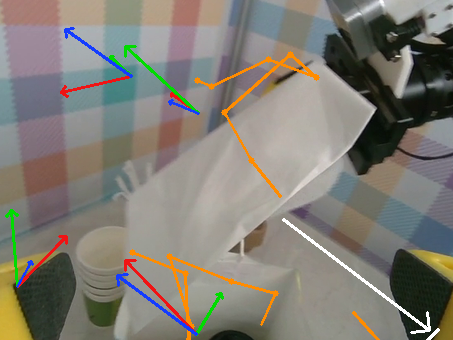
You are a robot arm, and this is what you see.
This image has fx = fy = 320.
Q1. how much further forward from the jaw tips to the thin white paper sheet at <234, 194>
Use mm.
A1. 91

